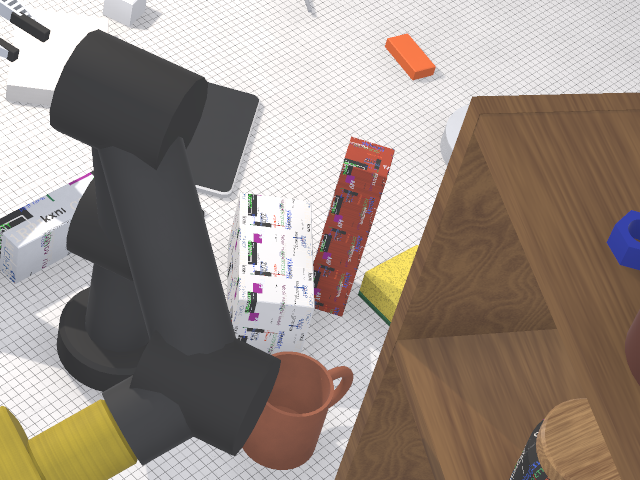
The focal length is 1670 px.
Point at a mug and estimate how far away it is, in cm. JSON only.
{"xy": [295, 395], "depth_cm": 148.1}
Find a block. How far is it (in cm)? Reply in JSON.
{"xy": [410, 56], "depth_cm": 184.8}
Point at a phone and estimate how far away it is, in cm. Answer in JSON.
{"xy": [222, 139], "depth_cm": 170.8}
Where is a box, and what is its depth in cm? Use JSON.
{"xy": [271, 272], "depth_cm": 150.9}
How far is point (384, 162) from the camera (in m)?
1.462
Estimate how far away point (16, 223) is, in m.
1.518
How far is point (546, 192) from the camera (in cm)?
104.2
